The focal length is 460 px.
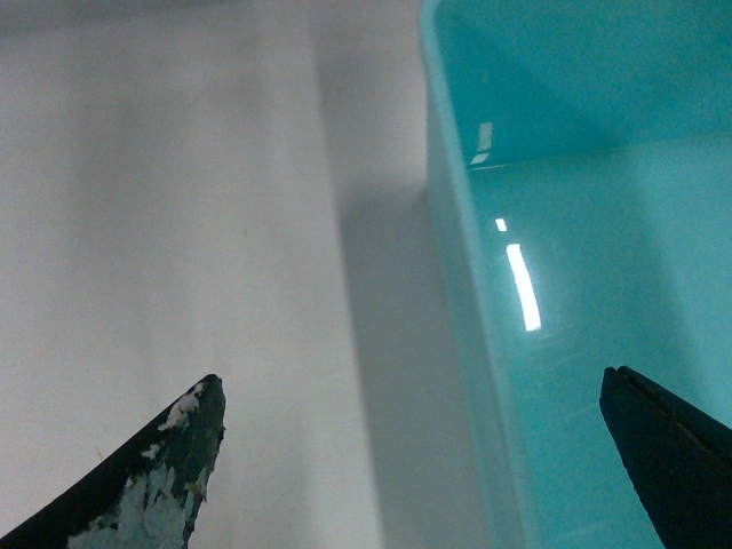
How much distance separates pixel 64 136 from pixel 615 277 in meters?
0.27

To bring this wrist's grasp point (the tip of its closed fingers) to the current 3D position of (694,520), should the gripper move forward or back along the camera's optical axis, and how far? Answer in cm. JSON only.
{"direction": "back", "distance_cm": 2.4}

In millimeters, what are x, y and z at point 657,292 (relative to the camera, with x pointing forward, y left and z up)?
(203, -126, -4)

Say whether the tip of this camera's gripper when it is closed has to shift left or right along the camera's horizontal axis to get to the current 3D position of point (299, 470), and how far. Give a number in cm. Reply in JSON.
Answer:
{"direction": "left", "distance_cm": 3.8}

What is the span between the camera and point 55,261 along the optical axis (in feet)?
0.69

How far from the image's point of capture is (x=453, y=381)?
0.629ft

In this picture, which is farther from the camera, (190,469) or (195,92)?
(195,92)

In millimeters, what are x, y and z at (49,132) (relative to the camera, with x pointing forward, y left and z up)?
(231, 162, 76)

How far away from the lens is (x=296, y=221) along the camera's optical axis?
215 millimetres

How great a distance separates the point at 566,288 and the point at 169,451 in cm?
17.5

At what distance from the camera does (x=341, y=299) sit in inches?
8.04

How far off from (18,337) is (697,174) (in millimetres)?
319

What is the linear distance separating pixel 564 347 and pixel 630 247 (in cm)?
5.8

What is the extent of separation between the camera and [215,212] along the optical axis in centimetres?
21.7

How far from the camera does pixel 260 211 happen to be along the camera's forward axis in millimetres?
216

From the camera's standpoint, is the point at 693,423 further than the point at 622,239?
No

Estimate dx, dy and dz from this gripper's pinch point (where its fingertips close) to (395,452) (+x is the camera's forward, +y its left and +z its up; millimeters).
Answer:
(85, 0, -45)

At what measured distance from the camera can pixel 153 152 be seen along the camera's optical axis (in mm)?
227

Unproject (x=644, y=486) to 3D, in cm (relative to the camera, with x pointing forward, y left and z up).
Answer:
(8.7, -5.2, -3.9)

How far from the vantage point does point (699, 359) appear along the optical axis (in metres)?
0.20

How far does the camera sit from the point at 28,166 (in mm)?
226

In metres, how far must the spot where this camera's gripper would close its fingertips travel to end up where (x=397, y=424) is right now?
0.10

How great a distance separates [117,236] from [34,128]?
7.7 centimetres

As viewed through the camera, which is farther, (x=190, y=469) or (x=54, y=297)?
(x=54, y=297)

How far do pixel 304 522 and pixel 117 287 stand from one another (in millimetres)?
131
